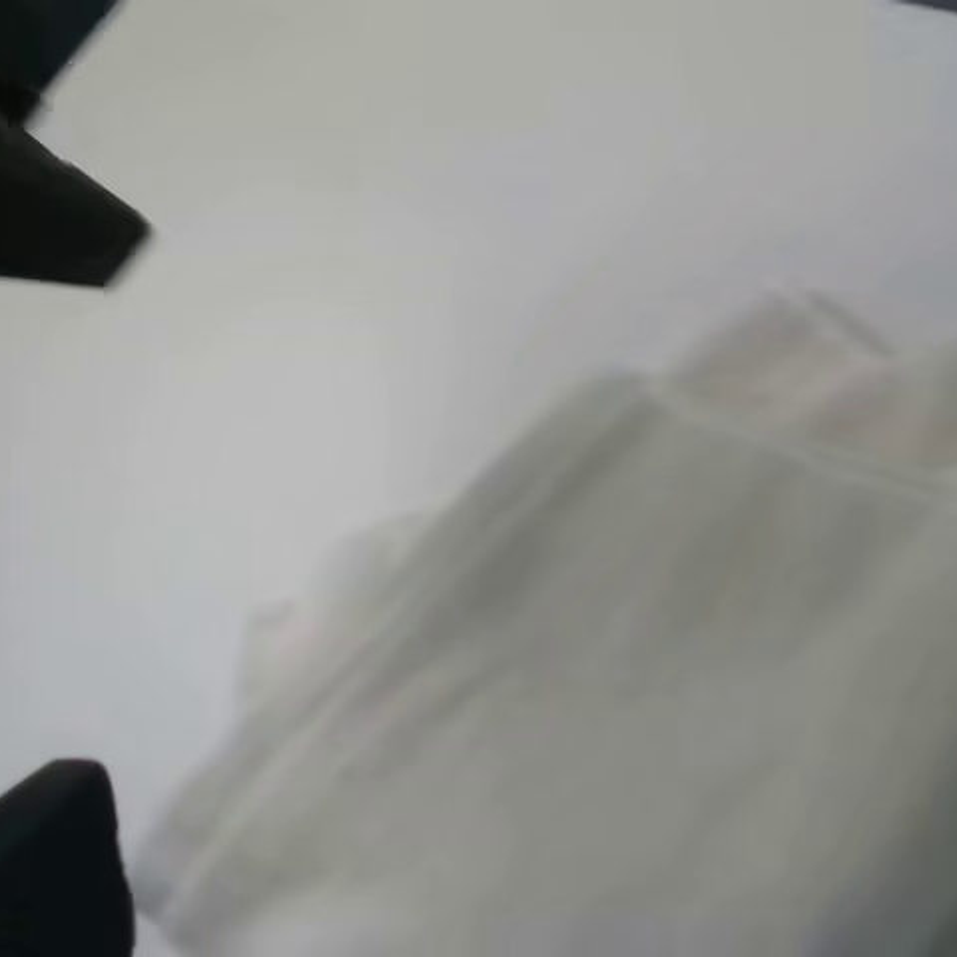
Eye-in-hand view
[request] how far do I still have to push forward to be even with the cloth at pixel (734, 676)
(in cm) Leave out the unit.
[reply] 17.8
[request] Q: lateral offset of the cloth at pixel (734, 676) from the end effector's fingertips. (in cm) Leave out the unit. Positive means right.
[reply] 4.6
